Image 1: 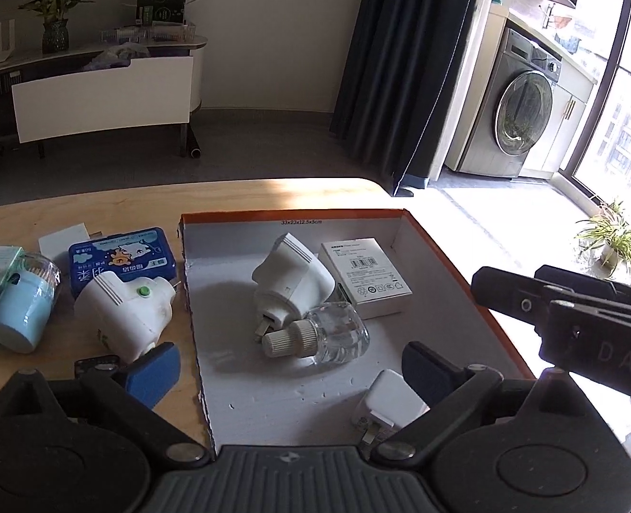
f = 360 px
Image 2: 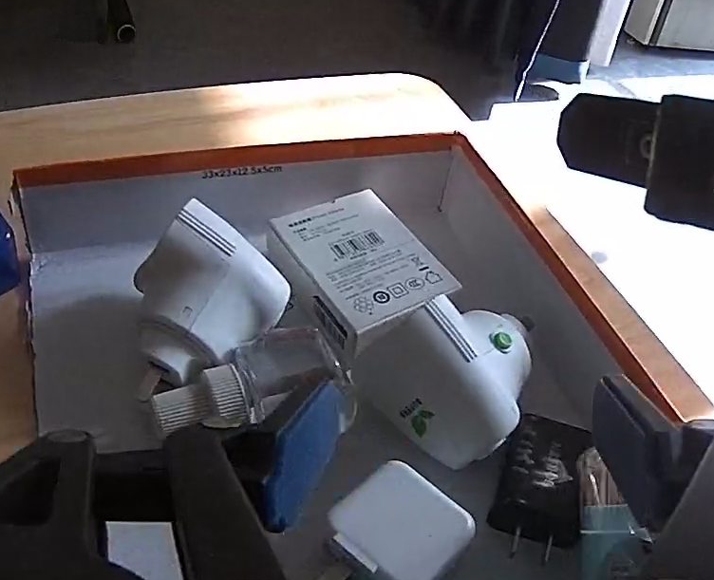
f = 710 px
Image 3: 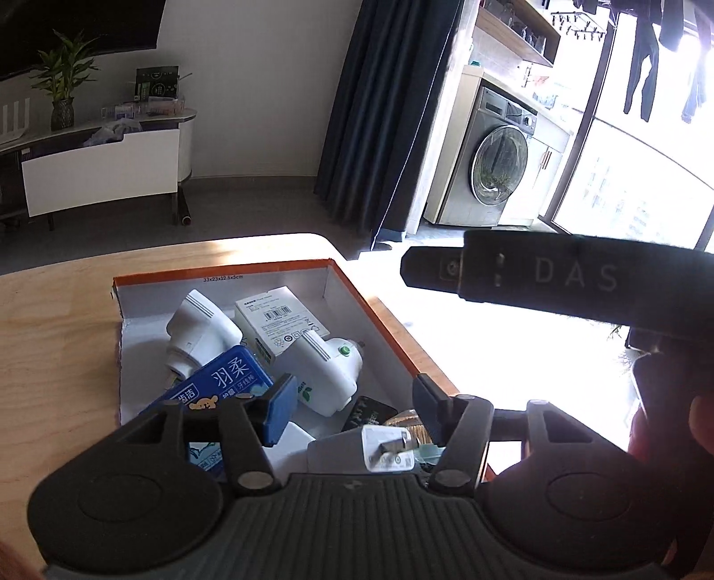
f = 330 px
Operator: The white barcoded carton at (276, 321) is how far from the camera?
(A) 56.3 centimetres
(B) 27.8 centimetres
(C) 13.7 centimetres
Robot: B
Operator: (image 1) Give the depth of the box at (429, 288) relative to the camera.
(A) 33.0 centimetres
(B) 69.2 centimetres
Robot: A
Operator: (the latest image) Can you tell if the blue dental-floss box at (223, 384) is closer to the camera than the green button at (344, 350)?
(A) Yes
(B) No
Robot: A
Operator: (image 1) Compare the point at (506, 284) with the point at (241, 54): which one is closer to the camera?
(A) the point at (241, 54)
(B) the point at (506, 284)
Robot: B
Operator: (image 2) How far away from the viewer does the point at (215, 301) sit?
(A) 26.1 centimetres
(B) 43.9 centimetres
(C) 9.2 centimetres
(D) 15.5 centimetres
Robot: A
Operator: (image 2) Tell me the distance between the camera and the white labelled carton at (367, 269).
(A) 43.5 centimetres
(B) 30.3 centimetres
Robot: B
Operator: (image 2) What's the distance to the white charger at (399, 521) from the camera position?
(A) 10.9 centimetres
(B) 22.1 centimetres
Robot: B
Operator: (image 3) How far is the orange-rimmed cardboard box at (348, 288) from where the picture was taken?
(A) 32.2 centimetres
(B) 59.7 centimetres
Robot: A
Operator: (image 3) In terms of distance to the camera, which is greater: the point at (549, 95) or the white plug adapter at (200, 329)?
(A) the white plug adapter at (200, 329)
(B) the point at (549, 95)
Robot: B
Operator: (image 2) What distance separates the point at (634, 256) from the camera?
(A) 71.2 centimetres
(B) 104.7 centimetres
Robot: B
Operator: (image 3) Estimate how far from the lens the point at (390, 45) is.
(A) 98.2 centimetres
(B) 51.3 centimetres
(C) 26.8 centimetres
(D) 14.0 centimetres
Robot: A
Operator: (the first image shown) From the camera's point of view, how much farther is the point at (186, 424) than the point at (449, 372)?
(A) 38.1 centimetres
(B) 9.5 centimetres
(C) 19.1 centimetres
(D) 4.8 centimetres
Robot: B
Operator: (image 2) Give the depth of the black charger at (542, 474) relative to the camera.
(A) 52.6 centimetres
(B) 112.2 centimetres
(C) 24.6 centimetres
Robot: C
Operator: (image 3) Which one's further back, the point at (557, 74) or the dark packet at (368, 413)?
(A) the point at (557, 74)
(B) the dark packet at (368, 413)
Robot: A
